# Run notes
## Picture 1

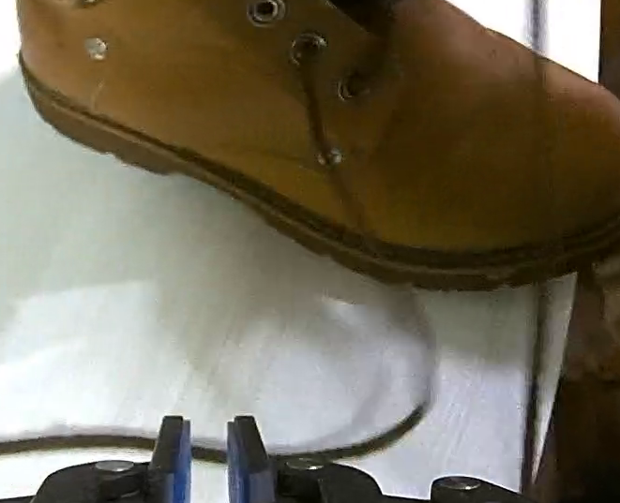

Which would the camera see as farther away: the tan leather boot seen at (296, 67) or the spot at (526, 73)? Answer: spot at (526, 73)
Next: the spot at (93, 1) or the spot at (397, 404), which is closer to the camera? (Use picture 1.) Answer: spot at (93, 1)
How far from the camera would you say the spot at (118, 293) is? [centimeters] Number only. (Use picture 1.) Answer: 27.1
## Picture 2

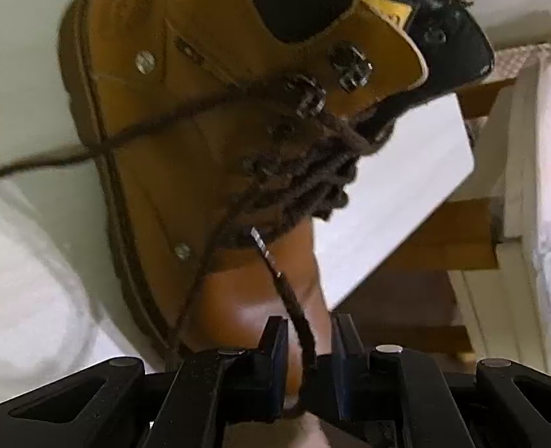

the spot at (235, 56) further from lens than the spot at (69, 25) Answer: no
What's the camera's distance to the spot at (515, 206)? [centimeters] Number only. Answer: 63.4
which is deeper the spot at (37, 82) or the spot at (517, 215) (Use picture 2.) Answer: spot at (517, 215)
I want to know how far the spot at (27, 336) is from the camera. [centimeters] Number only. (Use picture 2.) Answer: 20.1
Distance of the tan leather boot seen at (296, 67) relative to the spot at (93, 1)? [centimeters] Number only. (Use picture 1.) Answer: 6.8
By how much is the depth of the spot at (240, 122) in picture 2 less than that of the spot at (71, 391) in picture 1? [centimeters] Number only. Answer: 7.9
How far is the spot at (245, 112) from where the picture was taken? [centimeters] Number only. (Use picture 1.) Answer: 23.6
